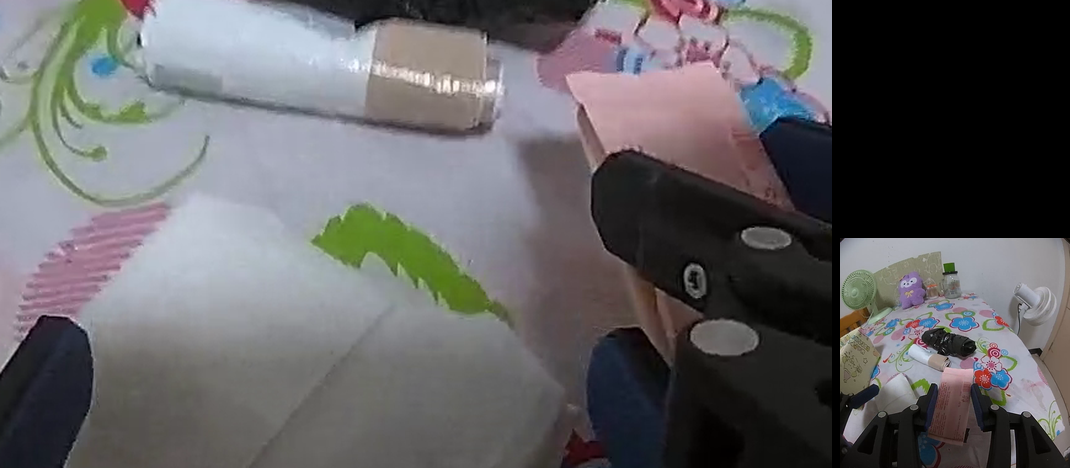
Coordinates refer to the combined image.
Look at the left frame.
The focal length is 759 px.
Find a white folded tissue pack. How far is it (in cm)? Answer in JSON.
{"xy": [316, 448], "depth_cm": 12.0}
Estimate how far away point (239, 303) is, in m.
0.139
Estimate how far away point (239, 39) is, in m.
0.194
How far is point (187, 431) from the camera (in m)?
0.122
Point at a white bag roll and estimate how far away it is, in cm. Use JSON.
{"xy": [316, 73], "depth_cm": 18.9}
